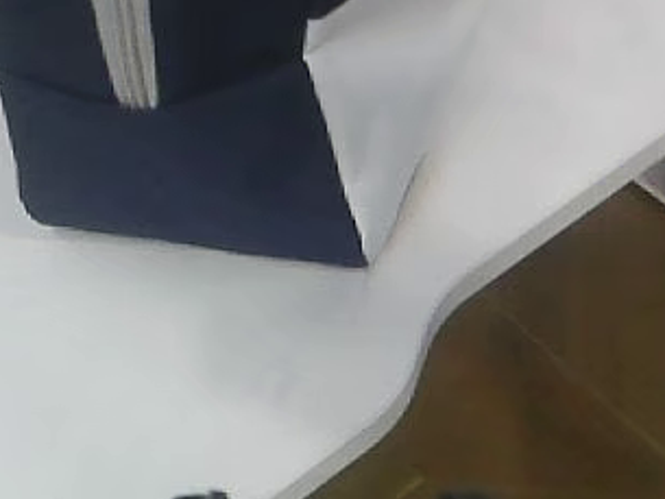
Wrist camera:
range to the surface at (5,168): 17.7in
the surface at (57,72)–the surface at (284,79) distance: 2.7in
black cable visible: No
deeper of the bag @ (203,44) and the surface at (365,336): The surface at (365,336)
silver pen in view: No
